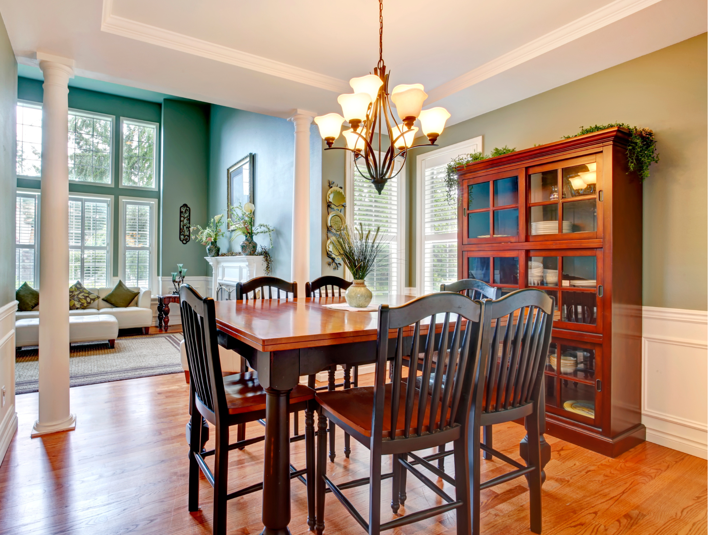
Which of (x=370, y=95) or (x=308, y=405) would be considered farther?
(x=370, y=95)

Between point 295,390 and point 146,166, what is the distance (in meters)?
7.03

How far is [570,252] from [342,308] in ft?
5.08

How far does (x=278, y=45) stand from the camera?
282 centimetres

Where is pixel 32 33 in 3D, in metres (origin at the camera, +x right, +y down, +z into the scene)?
(-1.92, -1.39, 2.43)

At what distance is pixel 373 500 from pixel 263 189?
15.2 feet

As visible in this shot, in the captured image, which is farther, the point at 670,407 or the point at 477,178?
the point at 477,178

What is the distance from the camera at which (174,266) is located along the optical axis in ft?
24.1

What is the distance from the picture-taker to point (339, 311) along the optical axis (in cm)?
211

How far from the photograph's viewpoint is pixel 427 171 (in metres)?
4.34

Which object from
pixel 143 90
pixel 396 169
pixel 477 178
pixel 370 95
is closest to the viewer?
pixel 370 95

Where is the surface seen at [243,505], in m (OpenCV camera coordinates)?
(-0.51, 1.09, 1.88)

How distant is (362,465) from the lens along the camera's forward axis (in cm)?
227

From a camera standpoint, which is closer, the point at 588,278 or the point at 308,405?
the point at 308,405

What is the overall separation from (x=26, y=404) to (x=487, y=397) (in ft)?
11.6

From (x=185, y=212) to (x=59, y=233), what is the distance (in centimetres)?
497

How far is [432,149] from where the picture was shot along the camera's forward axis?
4.28 m

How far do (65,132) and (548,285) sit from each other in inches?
134

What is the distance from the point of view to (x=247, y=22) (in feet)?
8.41

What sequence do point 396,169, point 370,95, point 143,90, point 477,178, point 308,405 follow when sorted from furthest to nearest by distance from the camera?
point 143,90
point 396,169
point 477,178
point 370,95
point 308,405

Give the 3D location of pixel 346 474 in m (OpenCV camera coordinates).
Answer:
(-0.04, 1.10, 2.17)

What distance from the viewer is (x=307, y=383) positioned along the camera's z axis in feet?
10.3

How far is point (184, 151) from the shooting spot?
24.3 ft
